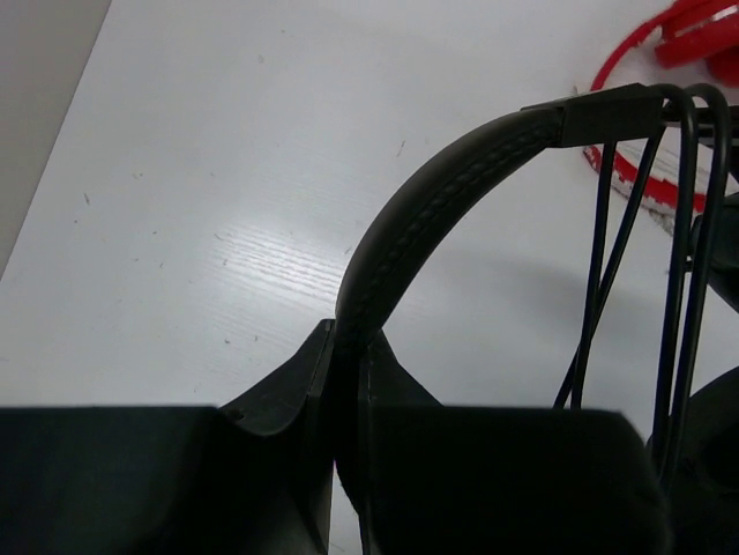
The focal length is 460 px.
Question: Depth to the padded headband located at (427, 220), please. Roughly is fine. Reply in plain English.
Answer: About 10 centimeters from the camera.

